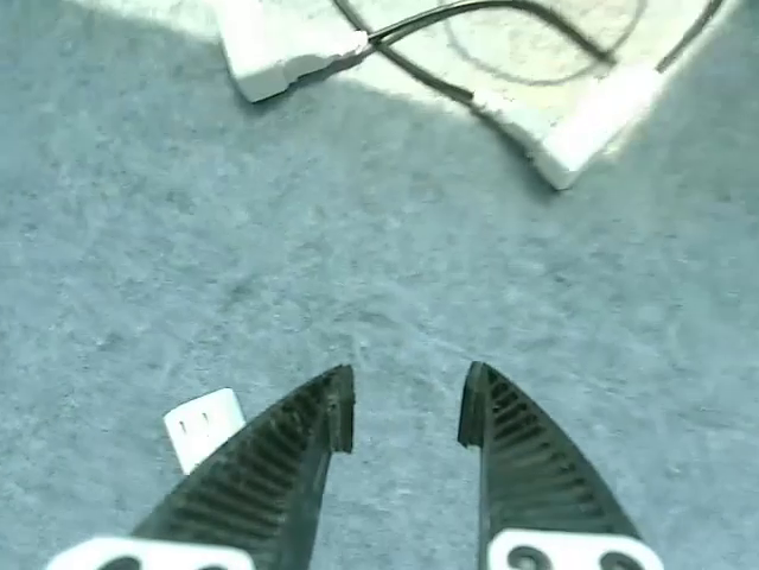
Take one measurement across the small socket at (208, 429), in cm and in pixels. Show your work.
Physical size ≈ 3.4 cm
Opposite edges: (172, 444), (242, 416)
Apparent size = √((242 - 172)² + (444 - 416)²) = 75 px
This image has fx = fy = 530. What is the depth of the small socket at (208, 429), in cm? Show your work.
Distance = focal length · physical size / apparent size = 530 · 3.4 / 75 = 24.0 cm
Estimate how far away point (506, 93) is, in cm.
24.6
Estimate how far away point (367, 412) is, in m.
0.27
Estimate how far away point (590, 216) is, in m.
0.25
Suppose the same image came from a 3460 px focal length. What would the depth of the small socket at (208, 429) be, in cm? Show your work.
Distance = focal length · physical size / apparent size = 3460 · 3.4 / 75 = 156.9 cm
